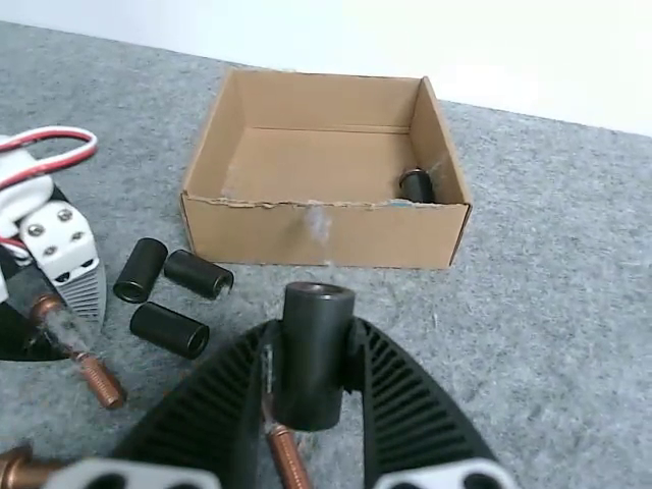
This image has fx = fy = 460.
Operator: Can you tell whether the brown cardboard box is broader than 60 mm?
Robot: yes
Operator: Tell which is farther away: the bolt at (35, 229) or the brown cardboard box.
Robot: That would be the brown cardboard box.
